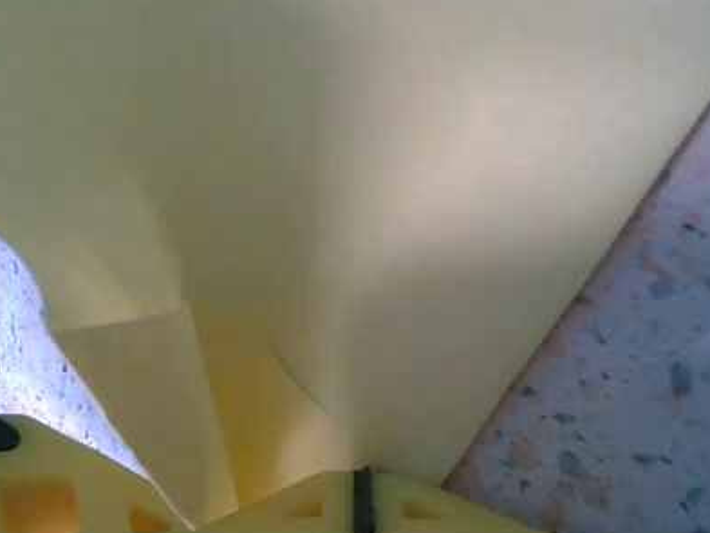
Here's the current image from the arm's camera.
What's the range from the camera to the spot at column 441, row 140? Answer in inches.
Somewhere near 3.1 in.
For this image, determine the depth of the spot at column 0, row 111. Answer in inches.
The depth is 6.7 in.
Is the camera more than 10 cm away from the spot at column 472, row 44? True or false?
False.
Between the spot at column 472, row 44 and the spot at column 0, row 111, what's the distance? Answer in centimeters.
About 13.7 cm.
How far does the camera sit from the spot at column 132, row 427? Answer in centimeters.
I'd say 14.5 cm.
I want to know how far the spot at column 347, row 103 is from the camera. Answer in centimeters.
Maybe 8.7 cm.
